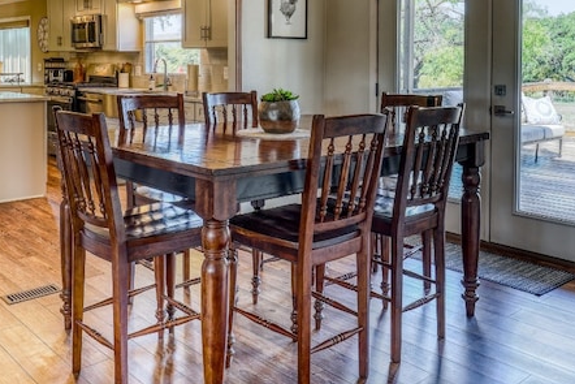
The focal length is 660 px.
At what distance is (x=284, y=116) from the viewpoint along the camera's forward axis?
115 inches

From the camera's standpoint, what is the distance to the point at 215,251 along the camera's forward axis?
6.83ft

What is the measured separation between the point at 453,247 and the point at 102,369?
8.45 feet

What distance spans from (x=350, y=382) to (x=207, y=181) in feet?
3.33

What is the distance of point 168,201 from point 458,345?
1439 millimetres

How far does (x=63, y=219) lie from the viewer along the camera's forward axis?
2.87 m

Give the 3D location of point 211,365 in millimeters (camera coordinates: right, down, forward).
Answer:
(-246, 558, 2135)

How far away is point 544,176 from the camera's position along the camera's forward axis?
4.15 meters

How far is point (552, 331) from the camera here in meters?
3.07

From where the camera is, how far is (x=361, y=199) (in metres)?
2.43

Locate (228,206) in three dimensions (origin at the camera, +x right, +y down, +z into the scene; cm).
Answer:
(-18, 4, 205)

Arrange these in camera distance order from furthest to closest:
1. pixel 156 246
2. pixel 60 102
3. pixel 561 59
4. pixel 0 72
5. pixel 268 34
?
pixel 0 72 → pixel 60 102 → pixel 268 34 → pixel 561 59 → pixel 156 246

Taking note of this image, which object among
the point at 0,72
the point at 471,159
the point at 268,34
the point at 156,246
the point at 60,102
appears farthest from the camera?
the point at 0,72

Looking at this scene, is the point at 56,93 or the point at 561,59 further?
the point at 56,93

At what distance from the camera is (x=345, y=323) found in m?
3.10

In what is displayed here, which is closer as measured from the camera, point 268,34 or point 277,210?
point 277,210

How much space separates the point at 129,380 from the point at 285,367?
608 mm

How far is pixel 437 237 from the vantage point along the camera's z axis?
9.57ft

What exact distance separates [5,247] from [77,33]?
459 centimetres

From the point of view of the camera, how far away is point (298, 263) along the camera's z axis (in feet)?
7.41

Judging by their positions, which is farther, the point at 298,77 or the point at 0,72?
the point at 0,72

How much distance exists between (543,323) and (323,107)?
269 cm

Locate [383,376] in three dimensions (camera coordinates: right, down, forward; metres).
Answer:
(0.36, 0.71, 2.57)
